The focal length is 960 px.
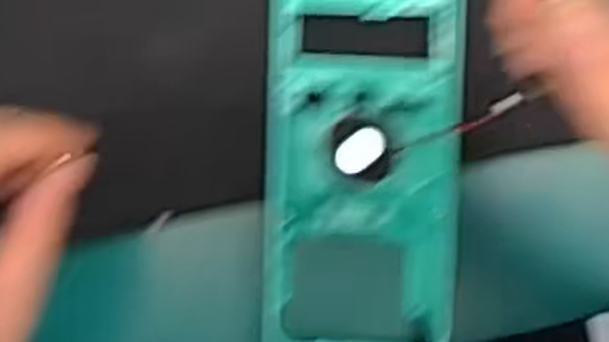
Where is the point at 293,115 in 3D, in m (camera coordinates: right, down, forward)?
(-0.005, -0.025, 0.432)

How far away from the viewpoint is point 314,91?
43.8cm

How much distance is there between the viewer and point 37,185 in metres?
0.342

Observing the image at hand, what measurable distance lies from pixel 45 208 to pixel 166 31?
5.95 inches

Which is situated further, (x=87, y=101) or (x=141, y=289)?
(x=141, y=289)

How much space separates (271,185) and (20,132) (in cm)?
12.8

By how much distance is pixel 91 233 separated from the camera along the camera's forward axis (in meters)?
0.452

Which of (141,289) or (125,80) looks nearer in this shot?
(125,80)

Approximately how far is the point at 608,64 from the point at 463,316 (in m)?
0.366

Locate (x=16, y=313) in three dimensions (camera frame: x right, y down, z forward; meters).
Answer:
(-0.102, 0.050, 0.338)

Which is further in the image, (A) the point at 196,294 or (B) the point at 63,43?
(A) the point at 196,294

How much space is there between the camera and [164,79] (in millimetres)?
468

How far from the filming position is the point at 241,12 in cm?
47.9

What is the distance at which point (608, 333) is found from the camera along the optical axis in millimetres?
693

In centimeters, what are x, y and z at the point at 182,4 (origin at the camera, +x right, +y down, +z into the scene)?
(-6.0, -8.2, 47.0)

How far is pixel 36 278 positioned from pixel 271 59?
150 millimetres

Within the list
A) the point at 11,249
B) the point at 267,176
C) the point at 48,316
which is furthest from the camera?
the point at 48,316

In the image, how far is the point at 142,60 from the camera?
46.6cm

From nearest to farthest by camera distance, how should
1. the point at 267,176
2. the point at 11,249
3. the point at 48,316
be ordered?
the point at 11,249 → the point at 267,176 → the point at 48,316

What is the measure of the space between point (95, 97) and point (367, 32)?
134 mm

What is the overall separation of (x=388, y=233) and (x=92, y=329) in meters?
0.169

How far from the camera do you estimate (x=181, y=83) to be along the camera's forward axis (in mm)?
471

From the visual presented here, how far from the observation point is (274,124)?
431mm
